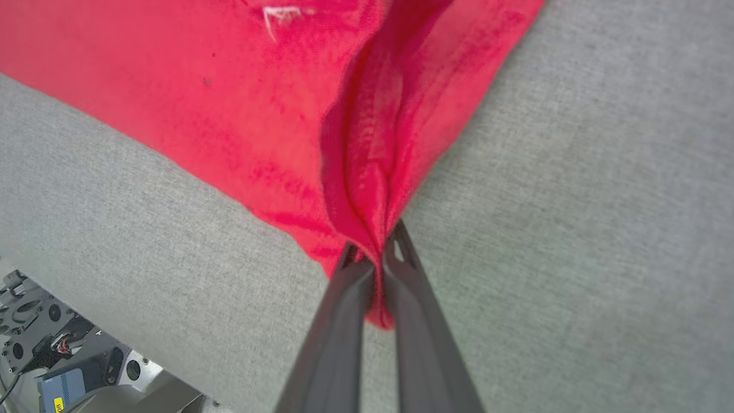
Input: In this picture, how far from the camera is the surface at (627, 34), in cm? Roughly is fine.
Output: In camera coordinates, the surface at (627, 34) has a depth of 11 centimetres.
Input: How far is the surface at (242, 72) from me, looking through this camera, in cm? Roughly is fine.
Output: The z-distance from the camera to the surface at (242, 72) is 14 centimetres.
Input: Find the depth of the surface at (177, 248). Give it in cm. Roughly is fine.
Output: Along the camera's viewing axis, the surface at (177, 248) is 16 centimetres out.
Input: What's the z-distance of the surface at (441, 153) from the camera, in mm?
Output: The distance from the camera to the surface at (441, 153) is 122 millimetres.
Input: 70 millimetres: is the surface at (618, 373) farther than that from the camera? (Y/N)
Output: Y
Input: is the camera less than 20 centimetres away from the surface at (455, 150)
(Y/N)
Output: Y
